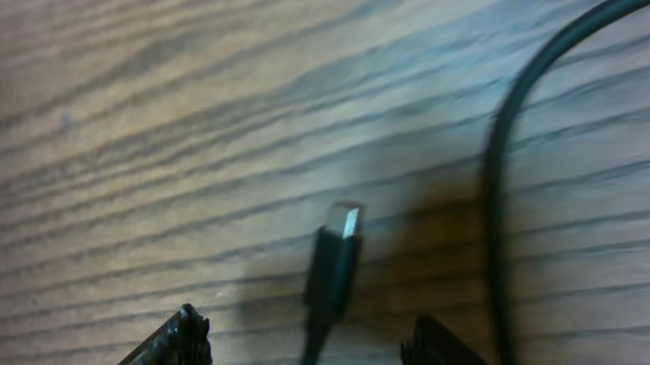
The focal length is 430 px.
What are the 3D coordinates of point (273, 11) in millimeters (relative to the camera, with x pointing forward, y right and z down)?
(119, -14, -48)

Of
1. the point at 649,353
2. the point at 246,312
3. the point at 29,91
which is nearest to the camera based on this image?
the point at 649,353

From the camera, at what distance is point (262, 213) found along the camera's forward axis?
11.9cm

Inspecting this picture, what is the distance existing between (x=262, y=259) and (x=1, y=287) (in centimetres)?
9.6

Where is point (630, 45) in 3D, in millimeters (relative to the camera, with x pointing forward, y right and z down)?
(97, 69, -31)

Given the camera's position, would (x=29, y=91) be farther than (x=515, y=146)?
Yes

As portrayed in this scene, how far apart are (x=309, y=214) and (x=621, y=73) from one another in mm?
81

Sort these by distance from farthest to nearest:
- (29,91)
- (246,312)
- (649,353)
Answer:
(29,91) → (246,312) → (649,353)

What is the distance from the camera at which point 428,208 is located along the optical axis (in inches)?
4.24

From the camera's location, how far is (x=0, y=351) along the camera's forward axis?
0.142 m

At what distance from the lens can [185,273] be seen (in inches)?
4.90

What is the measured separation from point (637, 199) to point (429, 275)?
4.9cm

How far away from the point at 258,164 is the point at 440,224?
0.051 m

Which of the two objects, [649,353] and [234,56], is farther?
[234,56]

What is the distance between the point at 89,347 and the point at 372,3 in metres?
0.133

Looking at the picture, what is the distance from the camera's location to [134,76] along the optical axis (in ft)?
0.428

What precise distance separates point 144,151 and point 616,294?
129mm

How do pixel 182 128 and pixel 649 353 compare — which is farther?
pixel 182 128

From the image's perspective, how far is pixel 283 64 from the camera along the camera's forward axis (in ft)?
0.388

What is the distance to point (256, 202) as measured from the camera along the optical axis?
119 millimetres

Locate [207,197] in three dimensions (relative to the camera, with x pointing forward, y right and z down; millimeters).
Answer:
(123, -34, 4)

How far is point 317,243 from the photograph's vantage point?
114 mm

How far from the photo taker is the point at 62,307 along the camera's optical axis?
13.5cm
